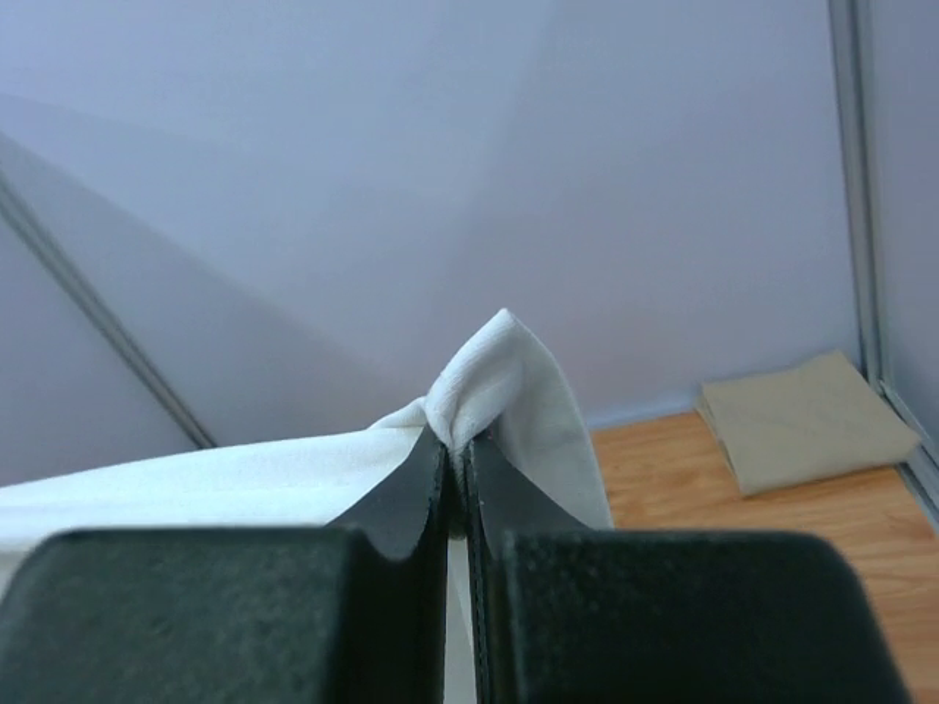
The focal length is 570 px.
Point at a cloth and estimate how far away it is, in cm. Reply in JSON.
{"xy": [803, 424], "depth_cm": 76.2}
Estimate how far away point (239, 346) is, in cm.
102.4
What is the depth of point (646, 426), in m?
0.924
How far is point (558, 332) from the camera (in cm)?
90.5
